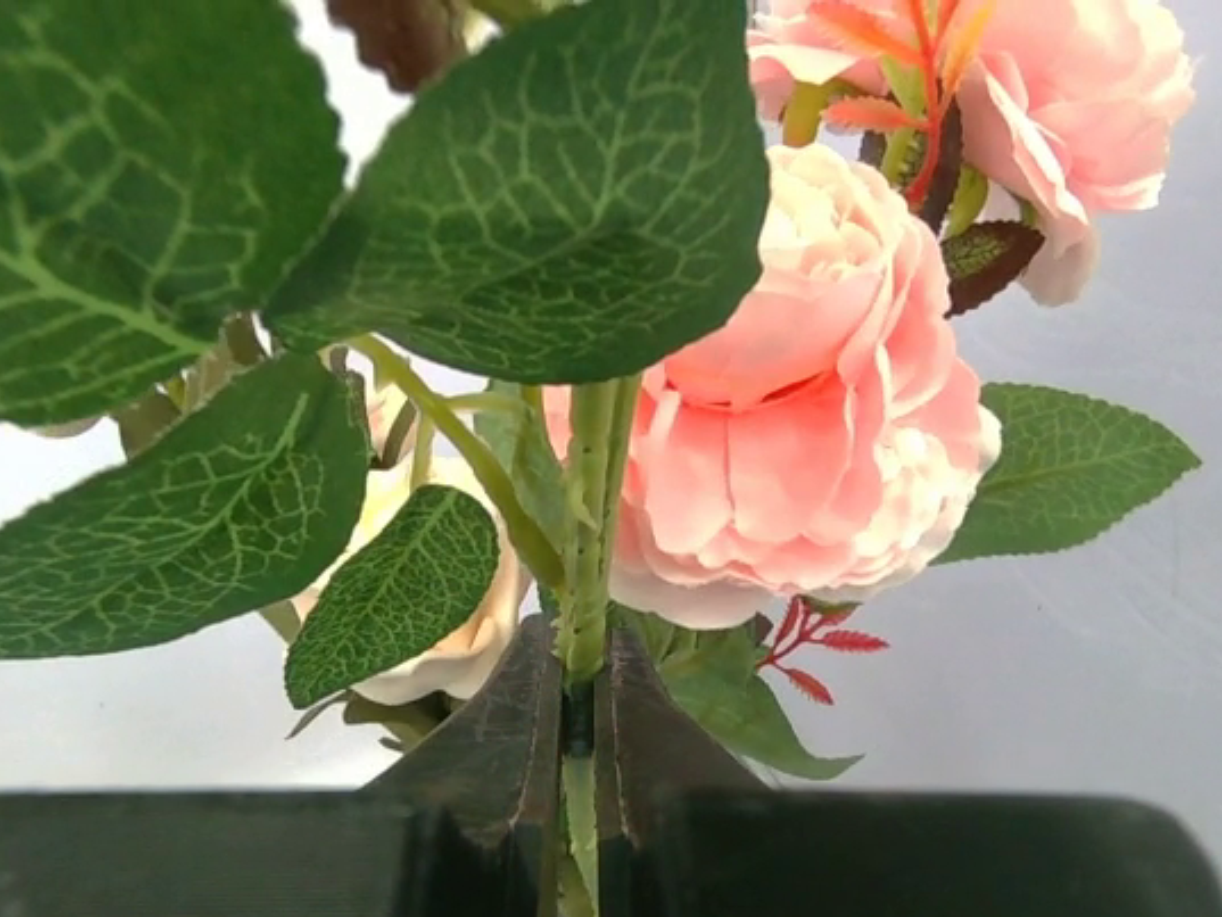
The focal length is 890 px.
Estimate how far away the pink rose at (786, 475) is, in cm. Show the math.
Physical size ~ 6.6 cm
Edge pixels: (701, 628), (926, 227)
Size in the image = sqrt((926 - 701)**2 + (628 - 227)**2) = 460 px
Distance = focal length * physical size / size in the image = 890 * 6.6 / 460 = 12.8 cm
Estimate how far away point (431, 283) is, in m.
0.07
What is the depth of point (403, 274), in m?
0.07
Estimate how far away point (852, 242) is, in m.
0.12
